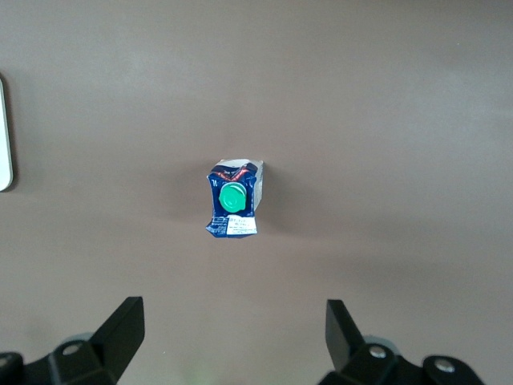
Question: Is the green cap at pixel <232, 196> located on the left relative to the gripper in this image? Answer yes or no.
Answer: yes

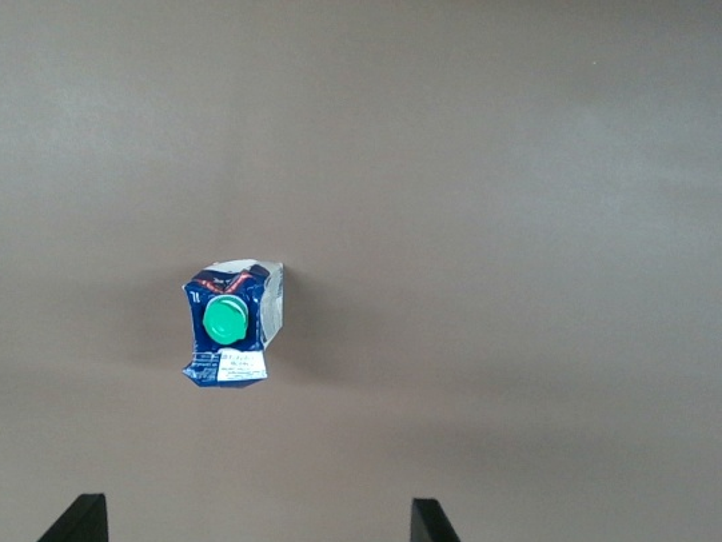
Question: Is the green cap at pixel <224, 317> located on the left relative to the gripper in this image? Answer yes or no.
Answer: yes

